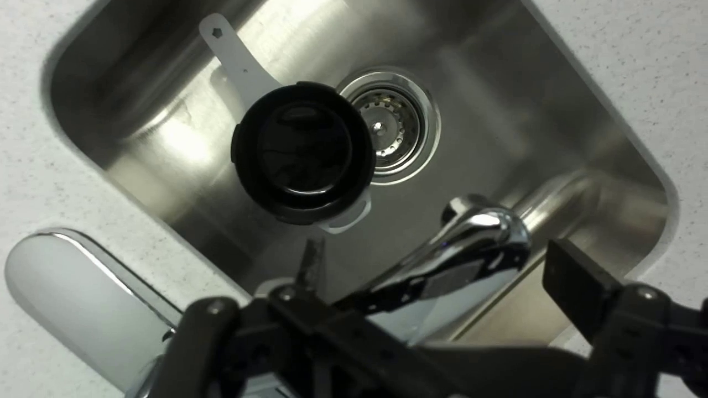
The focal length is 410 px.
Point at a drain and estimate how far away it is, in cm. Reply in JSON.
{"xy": [394, 104], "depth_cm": 41.8}
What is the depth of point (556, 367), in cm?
8.9
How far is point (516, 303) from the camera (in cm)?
40.5
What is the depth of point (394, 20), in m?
0.387
